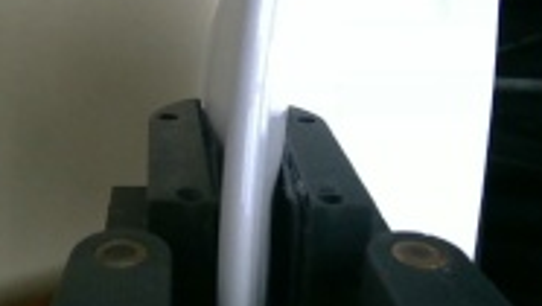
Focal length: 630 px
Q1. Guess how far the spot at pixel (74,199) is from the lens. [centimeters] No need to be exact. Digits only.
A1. 20

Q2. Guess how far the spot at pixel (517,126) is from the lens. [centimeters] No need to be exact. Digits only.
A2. 177

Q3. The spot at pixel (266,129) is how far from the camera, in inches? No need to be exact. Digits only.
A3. 3

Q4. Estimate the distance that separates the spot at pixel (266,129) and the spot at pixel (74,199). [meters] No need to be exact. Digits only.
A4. 0.14

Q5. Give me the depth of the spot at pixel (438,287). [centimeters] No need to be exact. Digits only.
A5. 7

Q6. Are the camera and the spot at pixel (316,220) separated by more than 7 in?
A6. No

